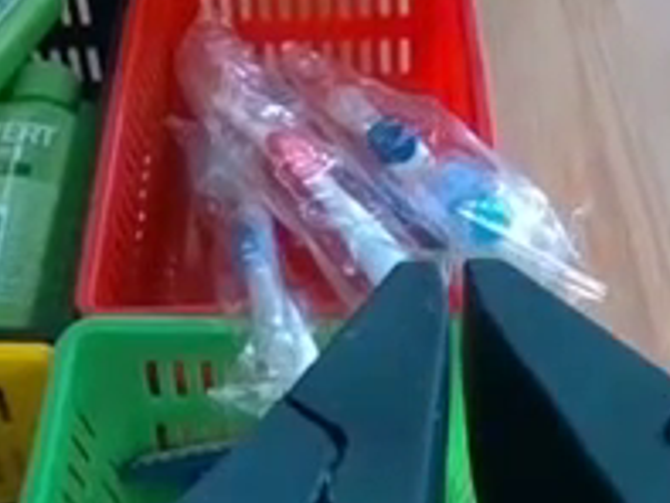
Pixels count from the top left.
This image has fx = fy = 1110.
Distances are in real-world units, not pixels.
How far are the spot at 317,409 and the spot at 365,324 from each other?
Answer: Around 0.6 in, point to point.
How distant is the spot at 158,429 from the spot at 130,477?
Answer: Approximately 0.6 in.
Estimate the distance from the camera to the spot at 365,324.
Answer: The depth is 3.5 in.
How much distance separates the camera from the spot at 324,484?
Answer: Around 2.5 in.
